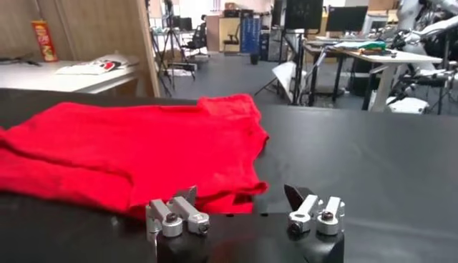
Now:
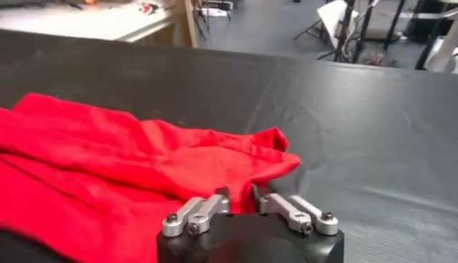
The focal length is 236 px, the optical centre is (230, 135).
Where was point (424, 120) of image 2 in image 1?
[374, 150]
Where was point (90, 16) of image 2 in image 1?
[49, 71]
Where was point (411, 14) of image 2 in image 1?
[349, 74]
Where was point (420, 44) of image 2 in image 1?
[360, 97]
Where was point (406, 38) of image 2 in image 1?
[348, 93]
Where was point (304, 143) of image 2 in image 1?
[267, 178]
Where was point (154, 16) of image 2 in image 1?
[117, 72]
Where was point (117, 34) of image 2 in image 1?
[76, 87]
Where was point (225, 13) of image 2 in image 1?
[190, 73]
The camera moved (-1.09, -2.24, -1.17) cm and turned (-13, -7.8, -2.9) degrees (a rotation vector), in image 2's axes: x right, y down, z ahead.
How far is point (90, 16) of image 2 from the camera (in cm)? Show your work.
Same point in image 1: (49, 71)
Lens distortion: small
With the camera's turn undone = (49, 71) rotated by (13, 7.8, 2.9) degrees = (87, 9)
Parallax in y = 9 − 16 = -7 px, too small to triangulate
Depth ≈ 108.1 cm
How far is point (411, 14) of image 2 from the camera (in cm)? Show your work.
Same point in image 1: (349, 74)
Lens distortion: small
With the camera's turn undone = (349, 74) rotated by (13, 7.8, 2.9) degrees = (412, 12)
Parallax in y = 12 − 14 = -2 px, too small to triangulate
Depth ≈ 308.3 cm
